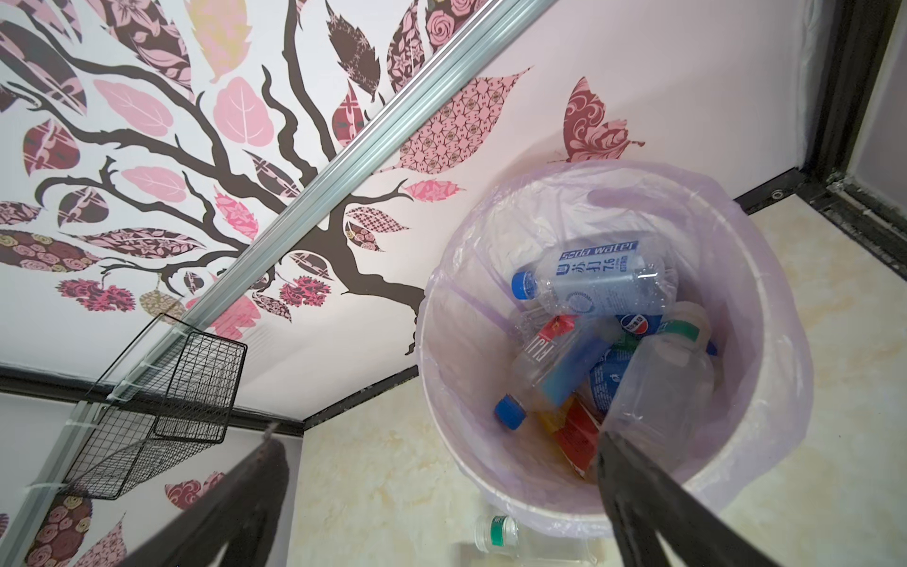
Which is nearer to bumping into the top border of the picture: the blue-labelled bottle seen at (x=609, y=274) or the blue cap seen at (x=508, y=410)? The blue-labelled bottle.
The blue-labelled bottle seen at (x=609, y=274) should sit in the middle of the final image. Adding canvas is not allowed, only trimming: which side, left or right? Left.
Which half of the frame is the worse place to drop a tool that must not touch the blue-labelled bottle seen at (x=609, y=274), right or left? Right.
